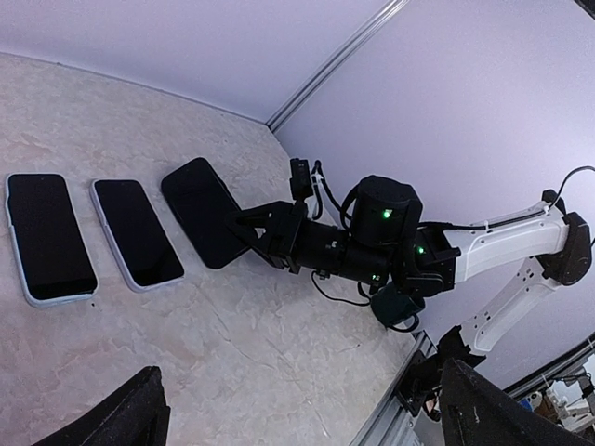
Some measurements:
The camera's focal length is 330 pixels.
(1) the depth at pixel (456, 187)?
Solution: Pixel (456, 187) lies at roughly 73.3 centimetres from the camera.
(2) the depth at pixel (81, 144)?
Solution: Pixel (81, 144) lies at roughly 36.0 centimetres from the camera.
(3) the depth at pixel (332, 382)?
Solution: Pixel (332, 382) lies at roughly 42.4 centimetres from the camera.
